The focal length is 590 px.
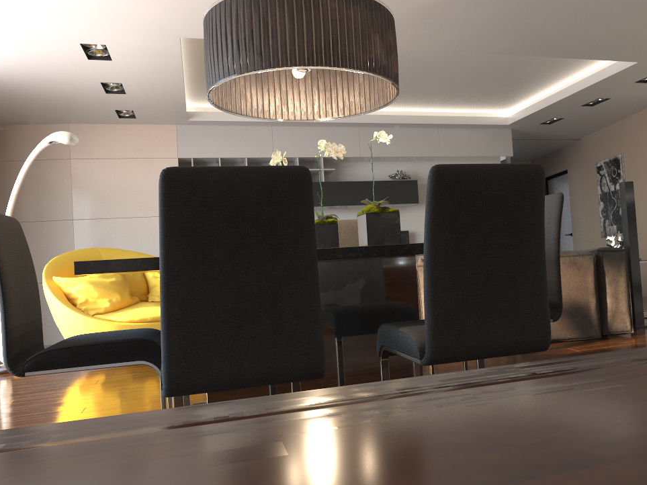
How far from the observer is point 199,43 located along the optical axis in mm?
5267

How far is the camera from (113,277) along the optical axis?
5.35 m

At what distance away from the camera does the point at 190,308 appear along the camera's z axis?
151cm

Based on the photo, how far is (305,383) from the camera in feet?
7.94

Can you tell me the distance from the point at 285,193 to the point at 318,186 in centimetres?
616

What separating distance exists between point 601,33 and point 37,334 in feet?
15.2

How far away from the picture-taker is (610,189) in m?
8.34

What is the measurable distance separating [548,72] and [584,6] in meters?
2.24

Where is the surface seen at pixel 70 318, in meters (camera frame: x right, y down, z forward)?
(-1.95, 0.59, 4.85)

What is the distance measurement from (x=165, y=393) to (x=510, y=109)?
740 cm

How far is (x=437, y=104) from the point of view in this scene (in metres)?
7.53

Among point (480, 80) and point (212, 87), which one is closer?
point (212, 87)

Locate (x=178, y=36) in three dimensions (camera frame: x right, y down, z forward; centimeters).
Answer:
(-109, -156, 462)

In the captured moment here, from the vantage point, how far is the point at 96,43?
187 inches

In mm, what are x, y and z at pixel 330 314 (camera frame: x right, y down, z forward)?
(32, 295, 2453)

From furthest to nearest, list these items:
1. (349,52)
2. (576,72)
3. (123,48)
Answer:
(576,72) → (123,48) → (349,52)

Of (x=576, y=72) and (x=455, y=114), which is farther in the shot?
(x=455, y=114)

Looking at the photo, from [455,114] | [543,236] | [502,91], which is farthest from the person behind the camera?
[455,114]

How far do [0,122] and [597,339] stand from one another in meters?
6.57

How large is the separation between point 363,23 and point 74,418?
2441 millimetres

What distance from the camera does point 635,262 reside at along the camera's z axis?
16.0 feet

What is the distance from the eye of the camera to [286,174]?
4.99ft

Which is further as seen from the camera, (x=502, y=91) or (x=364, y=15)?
(x=502, y=91)
